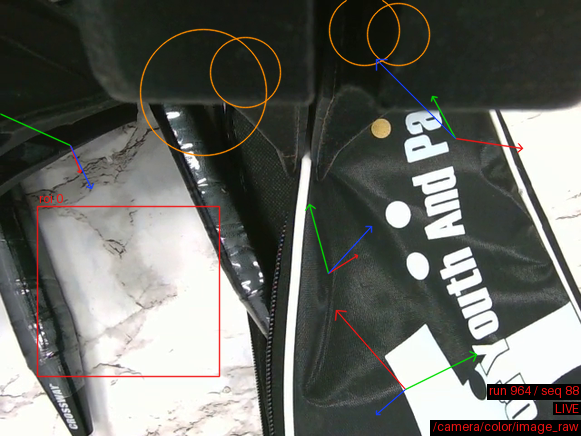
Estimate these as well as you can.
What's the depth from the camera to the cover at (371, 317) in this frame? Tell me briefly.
Looks like 6.9 in.
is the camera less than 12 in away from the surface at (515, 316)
Yes.
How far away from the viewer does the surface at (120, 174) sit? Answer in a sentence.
It's about 7.9 in away.
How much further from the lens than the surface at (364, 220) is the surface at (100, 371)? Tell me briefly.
Looks like 1.2 in.
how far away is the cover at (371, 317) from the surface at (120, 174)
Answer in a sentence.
The distance is about 6.2 in.
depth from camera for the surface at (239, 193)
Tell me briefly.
Roughly 7.3 in.
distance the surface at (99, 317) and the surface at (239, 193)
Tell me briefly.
approx 4.4 in
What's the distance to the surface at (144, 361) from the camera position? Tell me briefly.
Around 7.9 in.
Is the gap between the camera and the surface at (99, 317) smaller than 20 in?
Yes.
